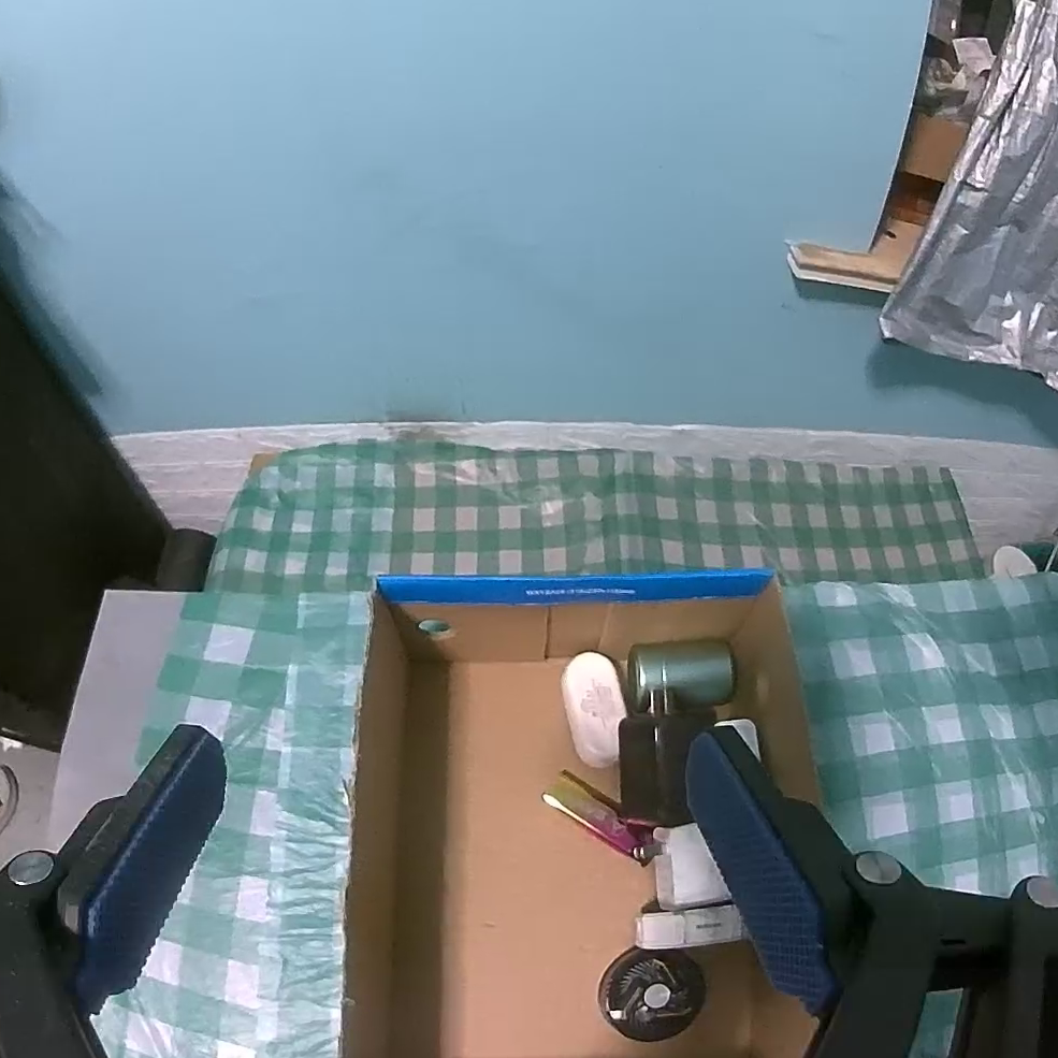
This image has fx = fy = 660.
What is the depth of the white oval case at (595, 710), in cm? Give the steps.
Real size ~ 7.3 cm
Edges: (583, 652), (607, 768)
Size in pixels = sqrt((607 - 583)**2 + (768 - 652)**2) = 118 px
Depth = focal length * real size / size in pixels = 660 * 7.3 / 118 = 40.8 cm
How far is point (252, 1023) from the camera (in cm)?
31.0
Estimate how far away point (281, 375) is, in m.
0.857
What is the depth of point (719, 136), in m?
0.513
